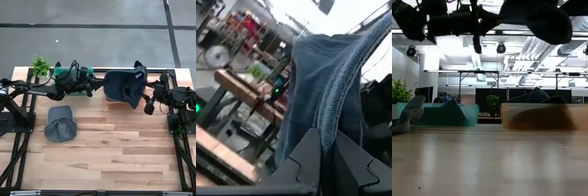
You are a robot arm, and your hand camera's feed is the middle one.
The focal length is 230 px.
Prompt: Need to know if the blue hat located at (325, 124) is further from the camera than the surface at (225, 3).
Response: no

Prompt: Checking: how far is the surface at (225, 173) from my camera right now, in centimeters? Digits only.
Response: 56.3

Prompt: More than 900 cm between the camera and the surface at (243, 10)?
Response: no

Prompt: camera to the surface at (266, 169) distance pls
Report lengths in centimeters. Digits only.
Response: 69.9

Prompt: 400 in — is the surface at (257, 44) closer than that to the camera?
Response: yes

